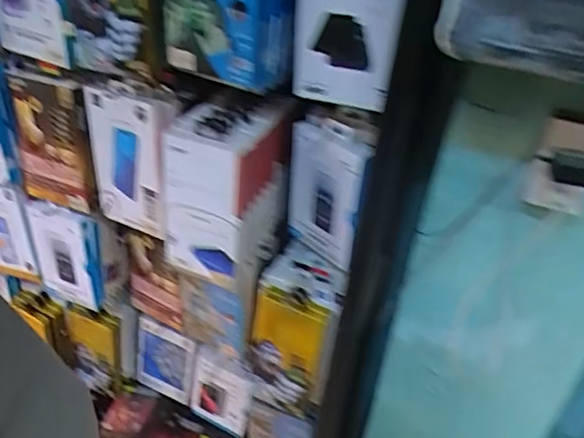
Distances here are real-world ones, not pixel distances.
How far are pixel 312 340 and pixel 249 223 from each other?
203 millimetres

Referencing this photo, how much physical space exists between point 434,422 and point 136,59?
0.806m

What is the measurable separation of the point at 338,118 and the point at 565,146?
293 mm

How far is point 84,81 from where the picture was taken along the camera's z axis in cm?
81.6

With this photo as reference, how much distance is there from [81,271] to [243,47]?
20.79 inches

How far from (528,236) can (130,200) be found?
0.582 meters

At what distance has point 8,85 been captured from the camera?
87.7 centimetres

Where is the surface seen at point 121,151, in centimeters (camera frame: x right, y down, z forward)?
(-25.8, -10.2, 84.5)

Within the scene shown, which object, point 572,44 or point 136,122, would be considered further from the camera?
point 136,122

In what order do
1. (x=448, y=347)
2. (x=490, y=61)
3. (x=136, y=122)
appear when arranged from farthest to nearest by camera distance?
(x=448, y=347), (x=136, y=122), (x=490, y=61)

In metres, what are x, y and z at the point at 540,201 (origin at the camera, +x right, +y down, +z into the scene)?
(0.318, -0.023, 0.716)

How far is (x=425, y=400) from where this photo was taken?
1.020m

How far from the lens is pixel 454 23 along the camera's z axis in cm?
55.1

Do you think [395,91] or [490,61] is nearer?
[490,61]

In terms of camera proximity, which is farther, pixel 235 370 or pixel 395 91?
pixel 235 370

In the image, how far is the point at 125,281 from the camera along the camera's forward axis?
1.155m

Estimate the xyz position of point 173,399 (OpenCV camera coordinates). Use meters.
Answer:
(-0.260, 0.393, 1.220)

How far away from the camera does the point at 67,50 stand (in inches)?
30.76

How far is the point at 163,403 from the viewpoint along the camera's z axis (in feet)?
4.081

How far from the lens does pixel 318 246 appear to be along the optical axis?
86.7cm

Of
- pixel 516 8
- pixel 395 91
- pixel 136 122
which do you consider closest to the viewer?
pixel 516 8

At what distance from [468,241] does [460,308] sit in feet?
0.453

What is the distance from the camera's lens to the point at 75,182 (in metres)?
0.899
